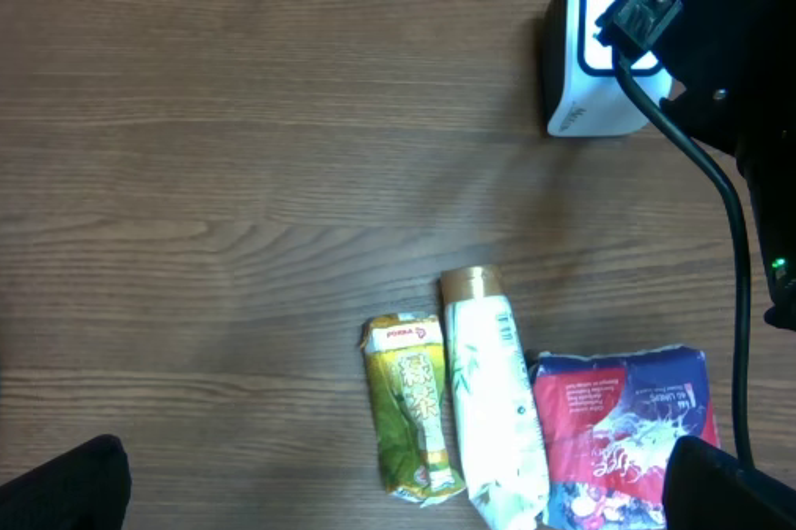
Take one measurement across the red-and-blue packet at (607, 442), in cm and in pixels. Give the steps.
Actual size ~ 12.5 cm
Endpoints: (547, 447), (716, 434)
Size in pixels = sqrt((716 - 547)**2 + (447 - 434)**2) = 169 px
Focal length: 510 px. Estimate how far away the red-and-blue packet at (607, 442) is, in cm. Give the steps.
Distance = focal length * actual size / size in pixels = 510 * 12.5 / 169 = 37.7 cm
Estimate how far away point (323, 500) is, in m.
0.39
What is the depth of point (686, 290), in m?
0.44
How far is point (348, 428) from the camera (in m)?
0.40
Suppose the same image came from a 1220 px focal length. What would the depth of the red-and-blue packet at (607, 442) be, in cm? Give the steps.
Distance = focal length * actual size / size in pixels = 1220 * 12.5 / 169 = 90.2 cm
